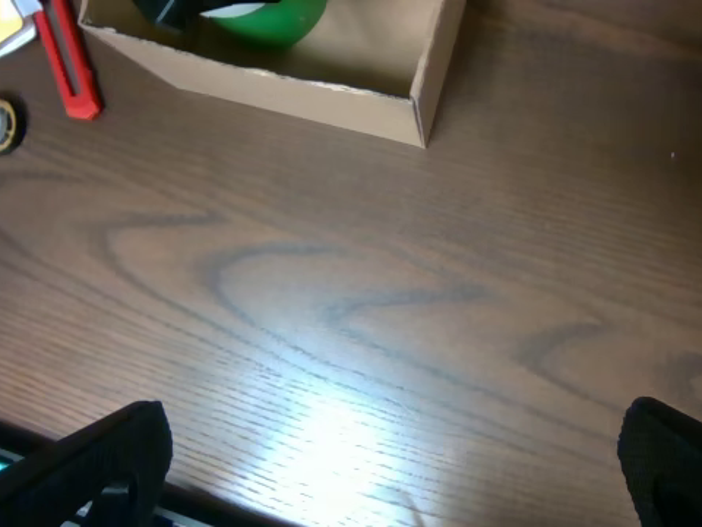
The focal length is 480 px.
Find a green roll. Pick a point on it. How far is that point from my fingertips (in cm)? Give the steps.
Where the fingertips would meet: pixel (391, 435), depth ≈ 9.5 cm
Green roll: pixel (268, 24), depth ≈ 30.1 cm
Ahead = object depth − fingertip depth = 30.1 − 9.5 = 20.6 cm
Right of the fingertips ≈ -7.9 cm
Down from the fingertips ≈ -18.6 cm
Straight-line distance = √(ahead² + right² + down²) = √(20.6² + (-7.9)² + (-18.6)²) = 28.9 cm
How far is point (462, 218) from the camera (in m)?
0.325
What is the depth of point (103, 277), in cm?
35.4
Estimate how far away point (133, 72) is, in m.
0.351
